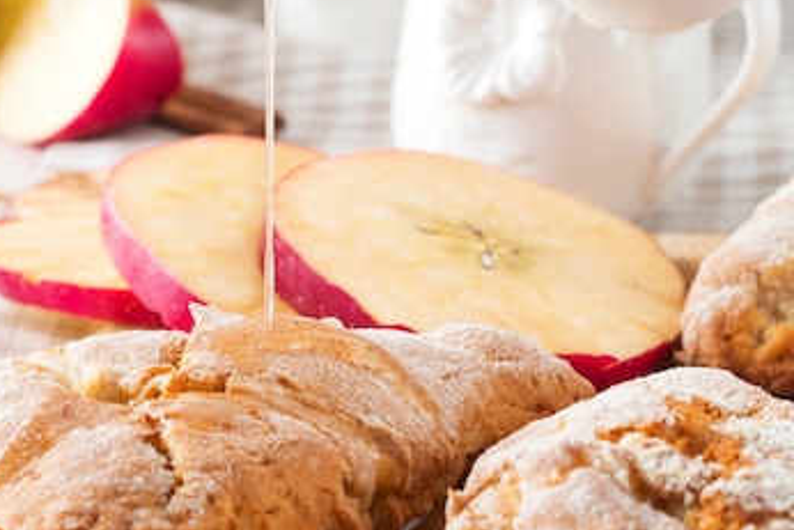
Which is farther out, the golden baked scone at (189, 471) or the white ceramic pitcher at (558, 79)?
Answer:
The white ceramic pitcher is the farther one.
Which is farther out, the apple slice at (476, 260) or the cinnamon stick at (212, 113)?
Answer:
The cinnamon stick is the farther one.
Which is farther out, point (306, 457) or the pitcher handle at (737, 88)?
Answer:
The pitcher handle at (737, 88) is the farther one.
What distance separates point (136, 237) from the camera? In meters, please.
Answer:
The camera is 0.600 m from point (136, 237).
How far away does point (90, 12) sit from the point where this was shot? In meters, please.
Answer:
Looks like 0.751 m.
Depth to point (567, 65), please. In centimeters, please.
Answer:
Estimated at 65.6 cm.
